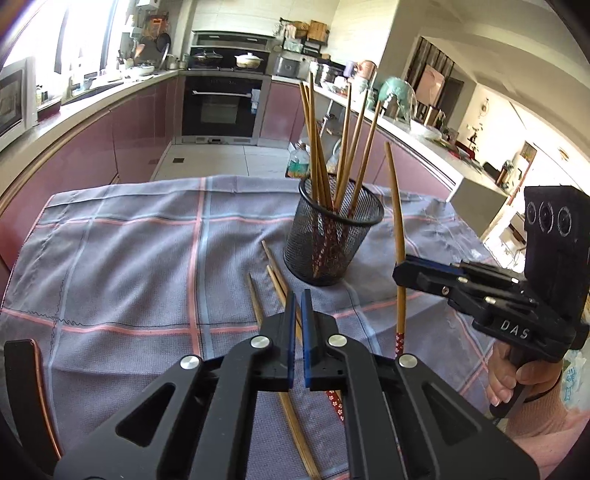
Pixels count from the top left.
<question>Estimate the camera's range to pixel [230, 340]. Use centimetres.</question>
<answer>Roughly 18.1 cm from the viewpoint.</answer>
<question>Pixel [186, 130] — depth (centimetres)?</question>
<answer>About 193.9 cm from the camera.</answer>
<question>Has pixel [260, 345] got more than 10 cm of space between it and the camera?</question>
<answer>no</answer>
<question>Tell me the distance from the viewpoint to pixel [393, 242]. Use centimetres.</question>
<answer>Approximately 35.1 cm.</answer>
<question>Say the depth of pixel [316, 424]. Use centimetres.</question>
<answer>It's about 14.2 cm away.</answer>
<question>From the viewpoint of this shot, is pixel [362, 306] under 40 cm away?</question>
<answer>yes</answer>
